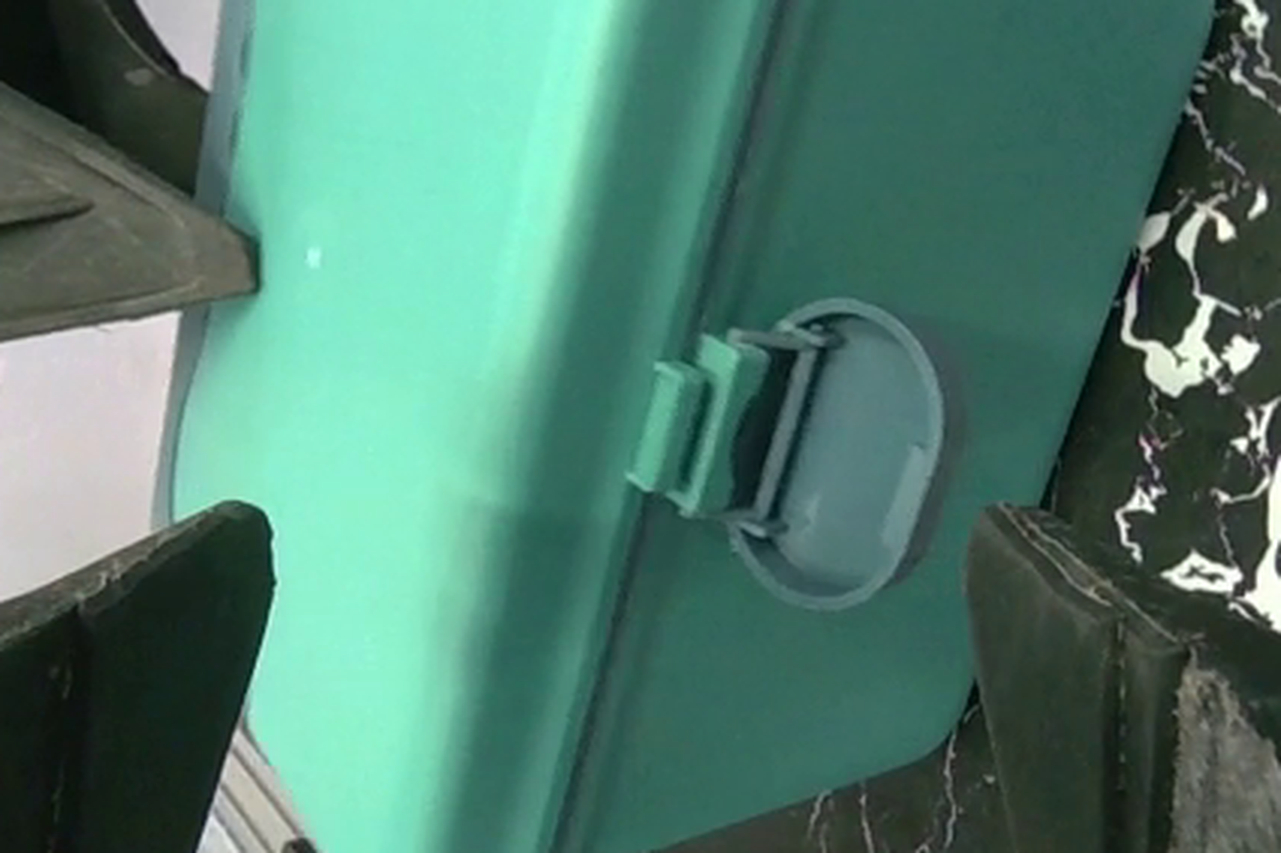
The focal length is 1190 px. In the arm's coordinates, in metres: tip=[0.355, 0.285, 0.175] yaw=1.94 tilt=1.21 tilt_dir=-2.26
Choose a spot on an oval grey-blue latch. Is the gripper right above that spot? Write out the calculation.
Oval grey-blue latch: at (794, 438)
Where the gripper would land: (879, 516)
Error right in the image ≈ -0.014 m
Error up in the image ≈ 0.012 m
Image right, in the arm's axes = (cos(yaw), sin(yaw)) = (cos(1.94), sin(1.94)) = (-0.361, 0.933)
Image up, in the arm's axes = (-sin(yaw), cos(yaw)) = (-0.933, -0.361)
Move = error right × image right + error up × image up = -0.014 × (-0.361, 0.933) + 0.012 × (-0.933, -0.361) = (-0.006, -0.017) m
New position = tip + move = (0.355, 0.285) + (-0.006, -0.017) = (0.349, 0.268) m
Length of the move = √((-0.006)² + (-0.017)²) = 0.018 m
Lined up (within 0.02 m)? 0.018 < 0.02, so yes
